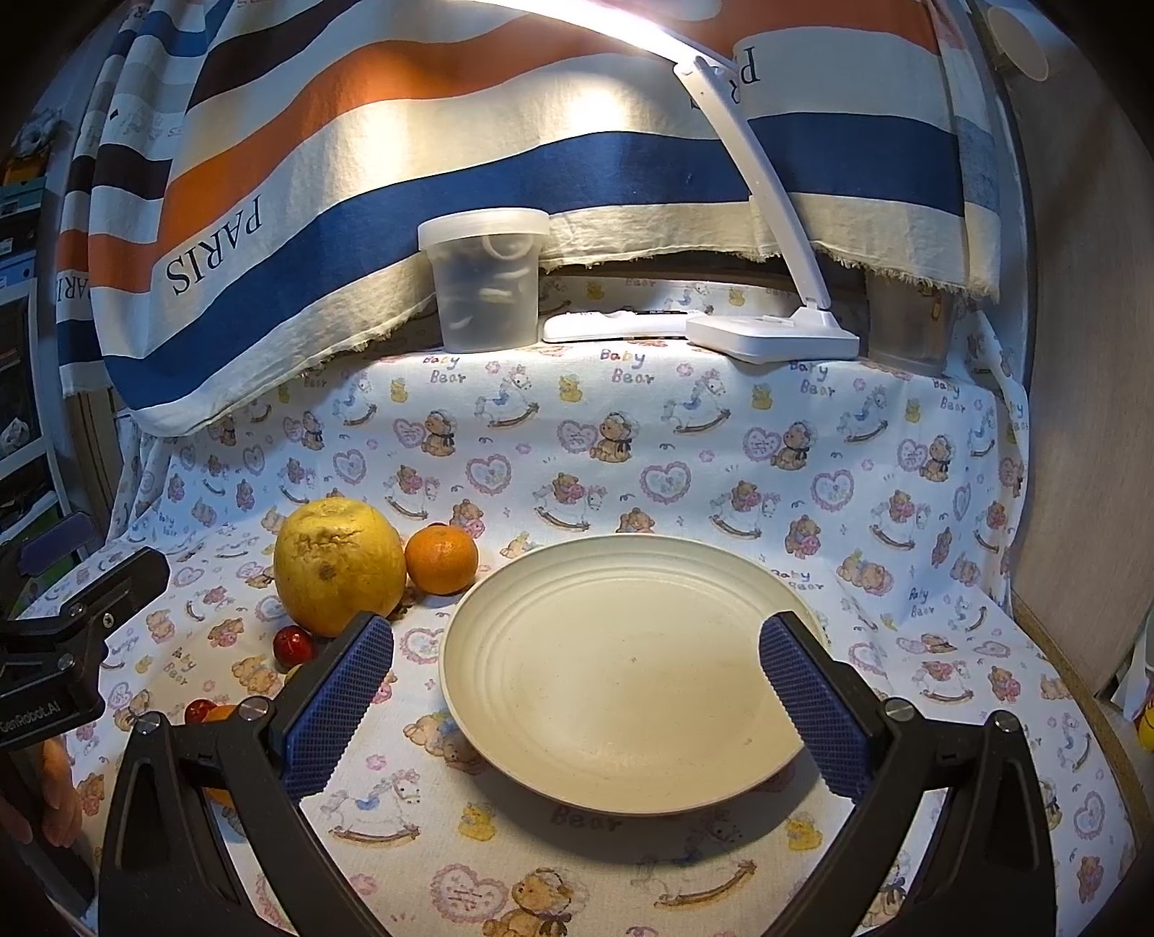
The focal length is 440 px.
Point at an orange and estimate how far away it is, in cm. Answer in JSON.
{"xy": [442, 558], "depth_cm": 26.5}
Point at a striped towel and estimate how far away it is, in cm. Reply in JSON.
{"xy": [286, 200], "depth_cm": 23.6}
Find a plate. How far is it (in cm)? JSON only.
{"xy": [603, 675], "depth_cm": 21.1}
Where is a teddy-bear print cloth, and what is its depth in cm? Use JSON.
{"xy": [879, 489], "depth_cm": 28.1}
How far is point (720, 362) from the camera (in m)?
0.279
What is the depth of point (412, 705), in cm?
19.3
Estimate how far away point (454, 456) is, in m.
0.331
